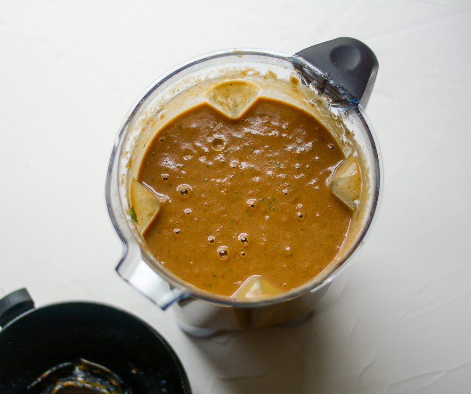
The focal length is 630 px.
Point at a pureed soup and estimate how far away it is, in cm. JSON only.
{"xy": [243, 198], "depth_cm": 37.3}
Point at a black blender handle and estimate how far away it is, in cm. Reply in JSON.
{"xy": [345, 65], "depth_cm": 33.7}
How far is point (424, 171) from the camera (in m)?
0.445
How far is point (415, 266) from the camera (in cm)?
42.9
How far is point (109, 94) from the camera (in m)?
0.463
